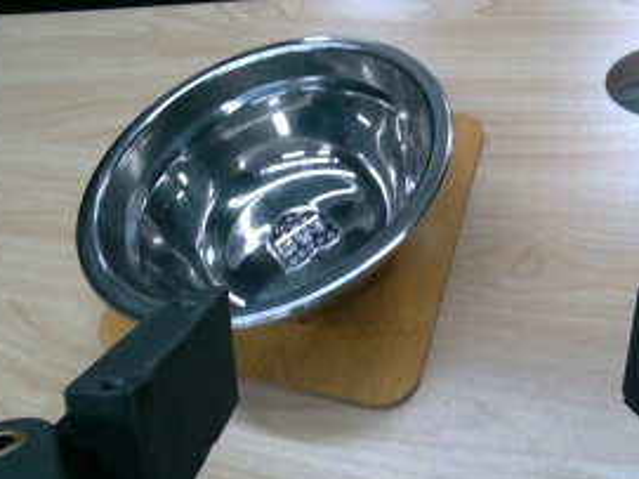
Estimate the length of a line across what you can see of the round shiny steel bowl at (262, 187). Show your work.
True size ≈ 13.1 cm
Edge pixels: (86, 275), (444, 95)
Size in pixels = √((444 − 86)² + (275 − 95)²) = 401 px
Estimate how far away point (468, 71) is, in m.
0.258
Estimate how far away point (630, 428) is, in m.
0.151
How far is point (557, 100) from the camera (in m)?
0.232
